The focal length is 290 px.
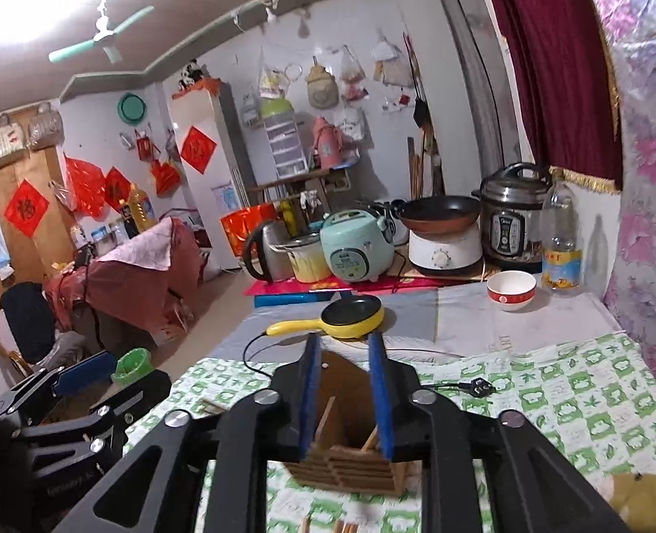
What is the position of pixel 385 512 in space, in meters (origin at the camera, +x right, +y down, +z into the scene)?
(0.062, 0.285, 0.245)

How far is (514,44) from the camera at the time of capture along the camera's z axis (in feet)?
1.880

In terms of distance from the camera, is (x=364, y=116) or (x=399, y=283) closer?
(x=399, y=283)

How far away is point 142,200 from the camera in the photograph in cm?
158.6

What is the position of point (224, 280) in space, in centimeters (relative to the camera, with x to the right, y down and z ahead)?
(-95.9, 13.3, 259.2)

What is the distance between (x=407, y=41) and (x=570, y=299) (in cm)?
210.1

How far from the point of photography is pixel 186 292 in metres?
1.989

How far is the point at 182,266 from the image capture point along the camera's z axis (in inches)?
73.21

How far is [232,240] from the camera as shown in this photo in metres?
2.087

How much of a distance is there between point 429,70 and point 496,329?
190.2 centimetres

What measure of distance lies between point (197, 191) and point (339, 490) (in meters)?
2.634

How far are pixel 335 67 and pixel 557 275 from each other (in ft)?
7.158

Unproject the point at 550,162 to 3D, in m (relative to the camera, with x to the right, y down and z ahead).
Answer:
(0.683, -0.327, 0.670)

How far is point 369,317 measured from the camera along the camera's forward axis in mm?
639

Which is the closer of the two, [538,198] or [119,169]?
[538,198]

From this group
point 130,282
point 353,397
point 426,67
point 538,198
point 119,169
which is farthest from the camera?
point 119,169

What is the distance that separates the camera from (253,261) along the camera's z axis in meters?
1.091

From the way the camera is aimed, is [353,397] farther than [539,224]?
No

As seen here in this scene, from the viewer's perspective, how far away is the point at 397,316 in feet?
2.266

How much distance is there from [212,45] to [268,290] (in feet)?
8.123

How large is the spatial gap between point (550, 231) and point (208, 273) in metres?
2.748

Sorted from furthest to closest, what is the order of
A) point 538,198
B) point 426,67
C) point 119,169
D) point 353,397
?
point 119,169 > point 426,67 > point 538,198 > point 353,397

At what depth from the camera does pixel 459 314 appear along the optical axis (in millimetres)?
615
